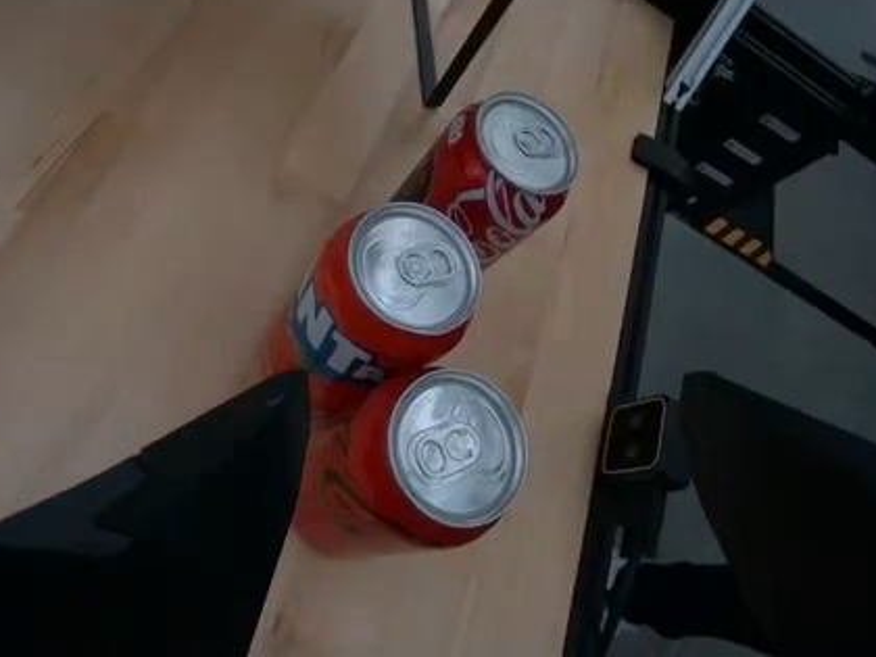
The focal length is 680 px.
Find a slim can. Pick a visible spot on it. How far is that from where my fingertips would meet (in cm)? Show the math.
Where the fingertips would meet: at (501, 406), depth ≈ 11.0 cm
Slim can: at (376, 320), depth ≈ 24.1 cm
Ahead = object depth - fingertip depth = 24.1 - 11.0 = 13.1 cm
Right of the fingertips ≈ -3.2 cm
Down from the fingertips ≈ -0.8 cm
Total distance = √(ahead² + right² + down²) = √(13.1² + (-3.2)² + (-0.8)²) = 13.5 cm
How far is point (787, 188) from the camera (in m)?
2.139
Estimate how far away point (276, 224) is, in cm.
37.3
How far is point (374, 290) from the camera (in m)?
0.242
